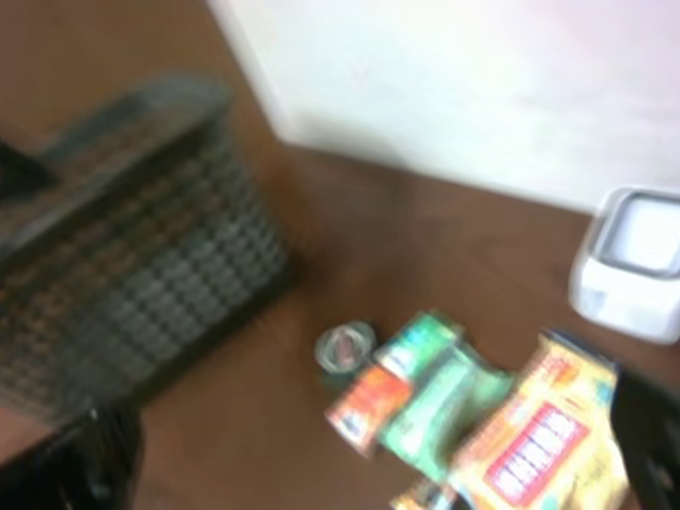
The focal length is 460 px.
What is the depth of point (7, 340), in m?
0.439
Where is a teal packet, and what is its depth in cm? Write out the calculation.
Location: (429, 335)
Edge pixels: (390, 371), (446, 319)
Size in pixels = √((446 − 390)² + (371 − 319)²) = 76 px
True size ≈ 8.1 cm
Depth = focal length × true size ÷ size in pixels = 460 × 8.1 ÷ 76 = 49.0 cm
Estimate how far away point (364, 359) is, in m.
0.493
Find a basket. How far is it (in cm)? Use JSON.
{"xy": [77, 285], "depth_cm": 45.5}
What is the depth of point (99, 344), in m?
0.501
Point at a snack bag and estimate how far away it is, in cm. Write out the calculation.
Location: (378, 394)
Edge pixels: (345, 438), (390, 373)
Size in pixels = √((390 − 345)² + (438 − 373)²) = 79 px
True size ≈ 7.5 cm
Depth = focal length × true size ÷ size in pixels = 460 × 7.5 ÷ 79 = 43.7 cm
